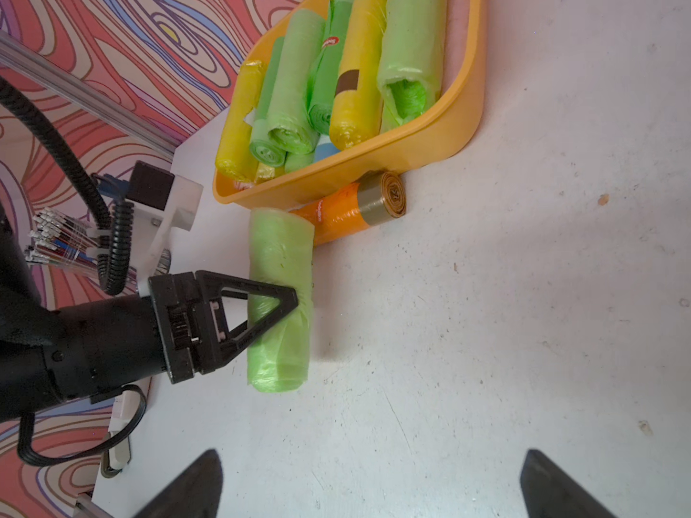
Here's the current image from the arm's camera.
**Question:** Is the tool tip left of the orange-yellow box at (424,133)? Answer in JSON.
**Answer:** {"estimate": true}

**Question:** How much left-right adjustment before the fingers are lined up with the roll at (281,354), in m? Answer in JSON. Count left as positive.
**Answer:** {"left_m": 0.078}

**Question:** How far ahead of the fingertips is the orange-yellow box at (424,133), measured along the gripper's pointing direction, in m? Answer in JSON.
**Answer:** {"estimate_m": 0.220}

**Question:** Can you tell how far the roll at (281,354) is from the camera, in m? Answer in JSON.
**Answer:** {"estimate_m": 0.273}

**Question:** What is the vertical displacement of the orange-yellow box at (424,133) from the gripper axis in the gripper frame, in m? Answer in JSON. Count up as positive.
**Answer:** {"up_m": 0.075}

